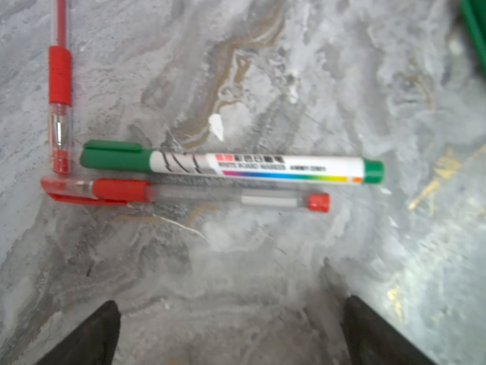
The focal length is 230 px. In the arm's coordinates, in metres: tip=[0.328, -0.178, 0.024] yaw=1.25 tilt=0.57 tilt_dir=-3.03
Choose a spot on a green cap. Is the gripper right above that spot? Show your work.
Green cap: at (116, 155)
Spot straight below the gripper: (236, 296)
Offset right in the image ~ -0.058 m
Offset up in the image ~ 0.064 m
Image right, in the arm's axes = (cos(yaw), sin(yaw)) = (cos(1.25), sin(1.25)) = (0.315, 0.949)
Image up, in the arm's axes = (-sin(yaw), cos(yaw)) = (-0.949, 0.315)
Move = offset right * image right + offset up * image up = -0.058 * (0.315, 0.949) + 0.064 * (-0.949, 0.315) = (-0.079, -0.035) m
Goal = tip + move = (0.328, -0.178) + (-0.079, -0.035) = (0.249, -0.213) m
Length of the move = sqrt((-0.079)**2 + (-0.035)**2) = 0.086 m
Lined up (within 0.02 m)? 0.086 >= 0.02, so no
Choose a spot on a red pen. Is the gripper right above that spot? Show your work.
Red pen: at (59, 117)
Spot straight below the gripper: (236, 296)
Offset right in the image ~ -0.098 m
Offset up in the image ~ 0.085 m
Image right, in the arm's axes = (cos(yaw), sin(yaw)) = (cos(1.25), sin(1.25)) = (0.315, 0.949)
Image up, in the arm's axes = (-sin(yaw), cos(yaw)) = (-0.949, 0.315)
Move = offset right * image right + offset up * image up = -0.098 * (0.315, 0.949) + 0.085 * (-0.949, 0.315) = (-0.112, -0.066) m
Goal = tip + move = (0.328, -0.178) + (-0.112, -0.066) = (0.216, -0.244) m
Length of the move = sqrt((-0.112)**2 + (-0.066)**2) = 0.130 m
Lined up (within 0.02 m)? 0.130 >= 0.02, so no
